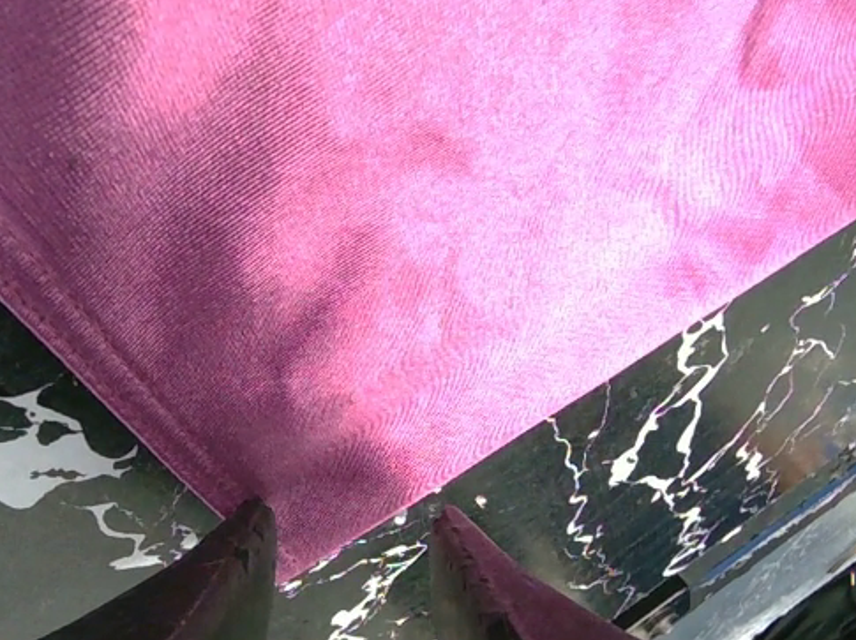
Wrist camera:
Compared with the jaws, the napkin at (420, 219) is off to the right.
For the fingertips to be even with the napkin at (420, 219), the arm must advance 0.7 in.
